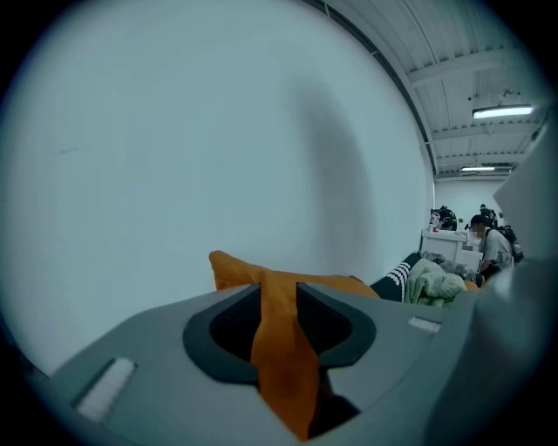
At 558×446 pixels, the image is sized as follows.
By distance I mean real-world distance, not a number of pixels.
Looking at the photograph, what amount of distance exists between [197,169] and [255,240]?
145mm

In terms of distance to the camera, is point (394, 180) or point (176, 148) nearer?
point (176, 148)

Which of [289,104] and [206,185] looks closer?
[206,185]

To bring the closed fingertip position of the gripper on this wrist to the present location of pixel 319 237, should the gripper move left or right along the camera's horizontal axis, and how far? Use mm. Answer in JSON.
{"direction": "right", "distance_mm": 83}

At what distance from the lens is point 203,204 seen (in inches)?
7.09

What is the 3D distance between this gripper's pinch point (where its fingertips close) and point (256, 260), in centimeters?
12.0

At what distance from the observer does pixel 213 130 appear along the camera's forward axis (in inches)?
6.97

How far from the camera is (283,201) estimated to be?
238 millimetres

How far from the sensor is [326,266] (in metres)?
0.302

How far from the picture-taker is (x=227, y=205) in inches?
7.63

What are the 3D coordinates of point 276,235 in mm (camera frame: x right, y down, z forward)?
(-4, 26, 235)

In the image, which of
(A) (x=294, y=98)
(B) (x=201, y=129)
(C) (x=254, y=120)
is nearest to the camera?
(B) (x=201, y=129)

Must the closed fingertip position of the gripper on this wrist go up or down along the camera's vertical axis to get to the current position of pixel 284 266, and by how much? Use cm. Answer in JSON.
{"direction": "down", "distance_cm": 3.5}

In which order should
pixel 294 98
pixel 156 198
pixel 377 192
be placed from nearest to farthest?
pixel 156 198
pixel 294 98
pixel 377 192

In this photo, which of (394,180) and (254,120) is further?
(394,180)

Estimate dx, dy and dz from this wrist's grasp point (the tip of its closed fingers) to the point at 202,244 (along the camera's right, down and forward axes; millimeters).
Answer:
(-122, -19, 70)

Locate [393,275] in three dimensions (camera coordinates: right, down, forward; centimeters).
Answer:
(52.0, 24.7, 46.0)

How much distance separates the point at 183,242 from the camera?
0.549 ft

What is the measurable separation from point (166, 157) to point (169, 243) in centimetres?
12.8

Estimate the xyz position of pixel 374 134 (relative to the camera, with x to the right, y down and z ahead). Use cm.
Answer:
(39.0, -35.4, 40.9)

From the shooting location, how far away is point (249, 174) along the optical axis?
207mm

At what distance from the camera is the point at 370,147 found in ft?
1.281

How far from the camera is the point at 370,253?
408 mm

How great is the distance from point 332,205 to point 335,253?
12.3 cm

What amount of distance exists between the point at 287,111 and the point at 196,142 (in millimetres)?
195

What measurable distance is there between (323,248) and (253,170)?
0.740 feet

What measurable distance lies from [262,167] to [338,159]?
0.213 meters
